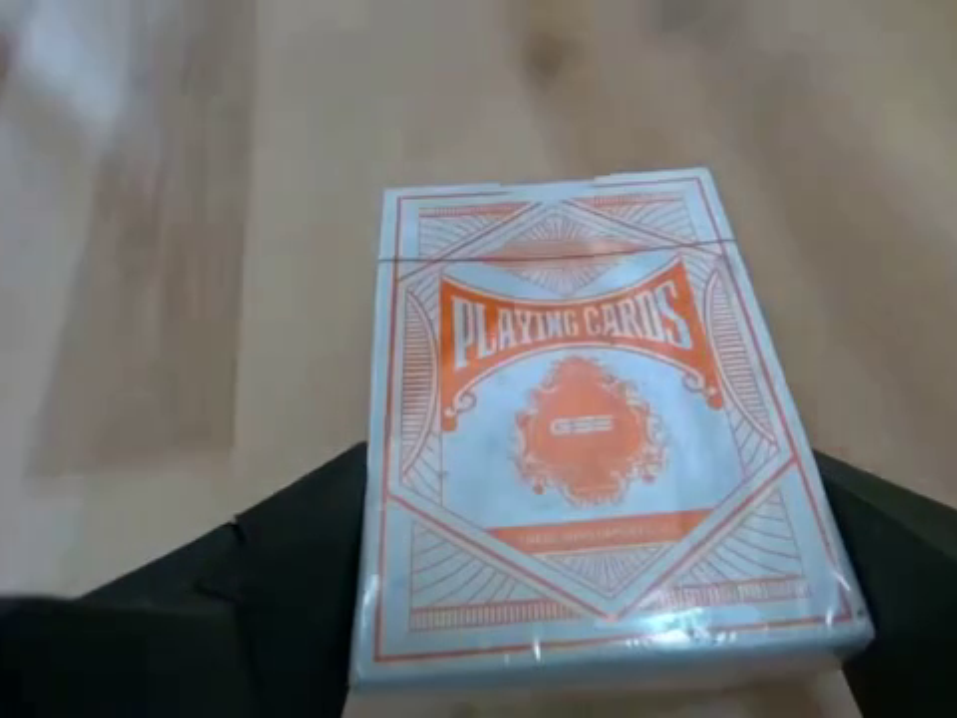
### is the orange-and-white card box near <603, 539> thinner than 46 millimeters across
No.

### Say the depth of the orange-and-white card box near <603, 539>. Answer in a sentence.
From the viewpoint of this photo, the orange-and-white card box near <603, 539> is 82 millimeters away.

